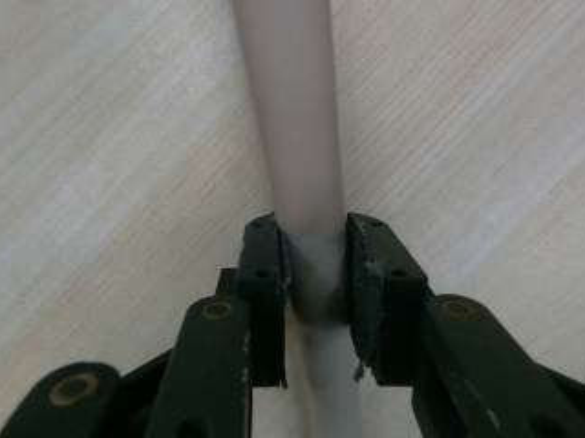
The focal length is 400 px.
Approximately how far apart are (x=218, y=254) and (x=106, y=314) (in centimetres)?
3.6

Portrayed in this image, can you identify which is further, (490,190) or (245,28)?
(490,190)

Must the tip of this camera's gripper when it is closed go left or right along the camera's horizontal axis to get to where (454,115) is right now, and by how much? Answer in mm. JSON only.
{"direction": "right", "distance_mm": 38}

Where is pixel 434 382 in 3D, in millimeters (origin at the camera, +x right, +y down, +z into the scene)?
(24, 28, 69)

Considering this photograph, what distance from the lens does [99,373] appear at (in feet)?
0.19

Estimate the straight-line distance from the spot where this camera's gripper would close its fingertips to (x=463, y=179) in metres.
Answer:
0.05

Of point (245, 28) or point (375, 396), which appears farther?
point (375, 396)

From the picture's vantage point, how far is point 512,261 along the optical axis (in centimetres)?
11.9

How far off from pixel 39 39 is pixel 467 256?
0.426ft

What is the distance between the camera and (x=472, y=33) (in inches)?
4.27

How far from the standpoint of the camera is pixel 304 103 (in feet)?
0.24

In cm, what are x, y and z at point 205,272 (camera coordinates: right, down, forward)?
(-2.4, 1.5, 11.0)

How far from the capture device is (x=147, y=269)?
0.11 metres

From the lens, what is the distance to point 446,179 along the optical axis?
11.4 centimetres

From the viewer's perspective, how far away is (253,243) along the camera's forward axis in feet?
0.28

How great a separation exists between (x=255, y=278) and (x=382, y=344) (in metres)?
0.03

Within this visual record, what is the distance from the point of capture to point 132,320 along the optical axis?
110 millimetres

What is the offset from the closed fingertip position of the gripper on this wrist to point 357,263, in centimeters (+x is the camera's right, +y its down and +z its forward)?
(0.8, 0.2, -2.5)

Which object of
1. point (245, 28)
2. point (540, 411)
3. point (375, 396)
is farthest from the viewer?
point (375, 396)

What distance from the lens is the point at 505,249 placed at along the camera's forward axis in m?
0.12

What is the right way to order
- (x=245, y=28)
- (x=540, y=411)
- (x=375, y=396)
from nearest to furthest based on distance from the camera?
(x=540, y=411)
(x=245, y=28)
(x=375, y=396)

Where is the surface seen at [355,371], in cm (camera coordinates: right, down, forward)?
(1.5, 3.6, 9.3)

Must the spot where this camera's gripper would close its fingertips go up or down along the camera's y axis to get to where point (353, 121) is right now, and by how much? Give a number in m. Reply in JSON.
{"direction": "up", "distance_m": 0.034}

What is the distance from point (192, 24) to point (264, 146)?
0.146ft

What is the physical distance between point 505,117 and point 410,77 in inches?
1.18

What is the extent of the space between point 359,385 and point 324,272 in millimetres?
34
